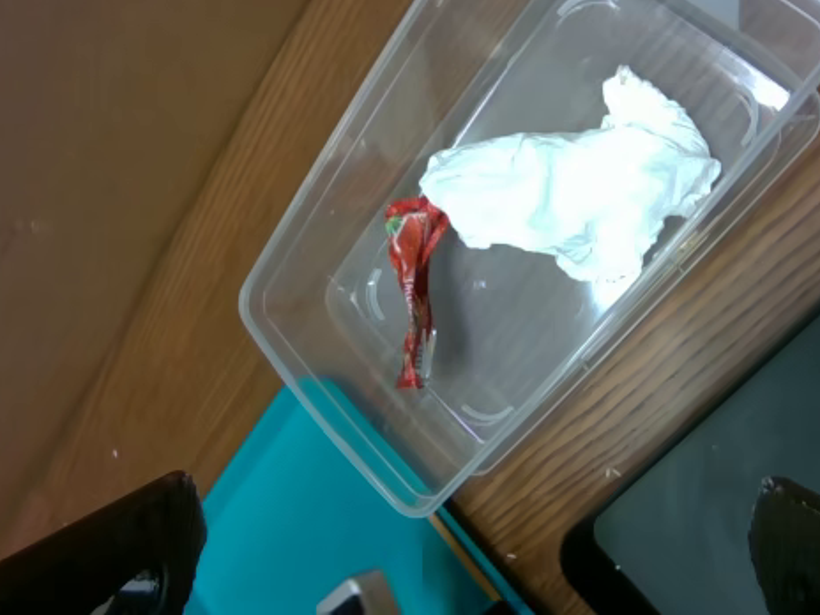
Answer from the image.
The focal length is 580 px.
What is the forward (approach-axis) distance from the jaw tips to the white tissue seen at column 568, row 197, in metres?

0.261

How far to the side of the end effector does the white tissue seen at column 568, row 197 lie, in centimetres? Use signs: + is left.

-5.4

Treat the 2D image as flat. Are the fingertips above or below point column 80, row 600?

above

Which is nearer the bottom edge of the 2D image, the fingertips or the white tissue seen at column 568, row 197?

the fingertips

